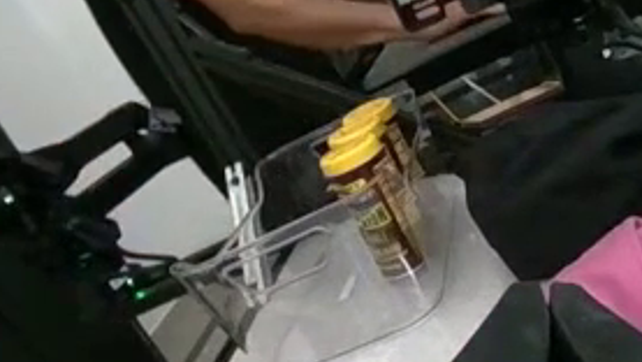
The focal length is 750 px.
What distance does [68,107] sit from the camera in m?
2.932

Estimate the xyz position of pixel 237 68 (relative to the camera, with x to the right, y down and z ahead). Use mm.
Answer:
(-80, -114, 798)

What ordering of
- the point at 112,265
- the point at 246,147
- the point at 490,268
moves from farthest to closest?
the point at 112,265, the point at 246,147, the point at 490,268

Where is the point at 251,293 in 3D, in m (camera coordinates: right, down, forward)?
(-0.047, 0.082, 0.570)

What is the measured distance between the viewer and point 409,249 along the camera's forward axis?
1.904 ft

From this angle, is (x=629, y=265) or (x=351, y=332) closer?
(x=629, y=265)

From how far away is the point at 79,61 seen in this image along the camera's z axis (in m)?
2.955

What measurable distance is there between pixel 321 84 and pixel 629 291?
50.5cm

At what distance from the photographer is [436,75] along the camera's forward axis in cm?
104.8

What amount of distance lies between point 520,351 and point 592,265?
1.056 ft

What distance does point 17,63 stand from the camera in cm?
282.5

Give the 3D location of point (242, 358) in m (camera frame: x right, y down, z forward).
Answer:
(-0.061, 0.145, 0.641)

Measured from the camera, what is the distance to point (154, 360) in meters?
2.711

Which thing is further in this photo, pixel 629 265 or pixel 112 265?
pixel 112 265

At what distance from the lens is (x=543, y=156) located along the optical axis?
479mm

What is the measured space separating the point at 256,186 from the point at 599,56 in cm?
35.6

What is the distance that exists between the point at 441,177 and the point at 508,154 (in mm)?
216

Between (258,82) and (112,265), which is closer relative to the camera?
(258,82)

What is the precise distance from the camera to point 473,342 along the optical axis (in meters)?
0.082

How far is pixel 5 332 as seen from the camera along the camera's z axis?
2.380 meters

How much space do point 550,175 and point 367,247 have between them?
17.3 cm

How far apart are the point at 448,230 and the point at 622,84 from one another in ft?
0.644

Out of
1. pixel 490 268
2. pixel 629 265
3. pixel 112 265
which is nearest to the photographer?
pixel 629 265
